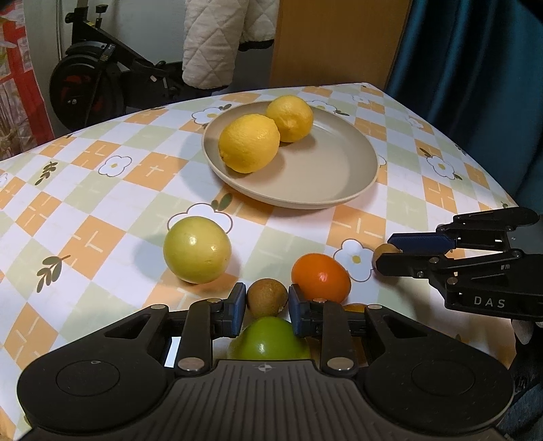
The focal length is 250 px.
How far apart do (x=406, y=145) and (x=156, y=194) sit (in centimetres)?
36.7

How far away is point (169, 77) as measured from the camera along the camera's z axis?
825 millimetres

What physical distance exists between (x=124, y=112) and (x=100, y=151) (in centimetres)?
93.0

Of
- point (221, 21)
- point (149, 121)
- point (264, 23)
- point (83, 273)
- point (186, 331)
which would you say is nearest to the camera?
point (186, 331)

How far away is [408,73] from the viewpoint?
1.606ft

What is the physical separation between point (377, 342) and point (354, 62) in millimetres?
671

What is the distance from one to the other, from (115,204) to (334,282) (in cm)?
21.5

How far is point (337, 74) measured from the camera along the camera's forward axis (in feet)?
1.802

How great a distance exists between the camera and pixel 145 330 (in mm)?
73

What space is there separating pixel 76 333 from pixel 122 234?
98 mm

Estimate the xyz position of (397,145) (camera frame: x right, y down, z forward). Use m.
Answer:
(0.204, -0.129, 0.338)

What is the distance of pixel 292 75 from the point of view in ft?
1.857

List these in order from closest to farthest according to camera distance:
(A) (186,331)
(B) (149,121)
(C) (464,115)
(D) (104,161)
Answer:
(A) (186,331), (D) (104,161), (B) (149,121), (C) (464,115)

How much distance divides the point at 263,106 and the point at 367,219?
0.205 meters

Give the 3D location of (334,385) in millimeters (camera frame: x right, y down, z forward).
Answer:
(17, 38, 51)

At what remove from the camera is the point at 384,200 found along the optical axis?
0.259m

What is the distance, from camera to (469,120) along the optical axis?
41.5 centimetres

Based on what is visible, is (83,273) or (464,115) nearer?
(83,273)

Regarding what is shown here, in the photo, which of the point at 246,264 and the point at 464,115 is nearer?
the point at 246,264

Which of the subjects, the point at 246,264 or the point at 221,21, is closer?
the point at 246,264

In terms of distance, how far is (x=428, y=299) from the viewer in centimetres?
18.9

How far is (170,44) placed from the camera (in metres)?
0.935

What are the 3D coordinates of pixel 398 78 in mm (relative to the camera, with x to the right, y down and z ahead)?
(353, -398, 513)
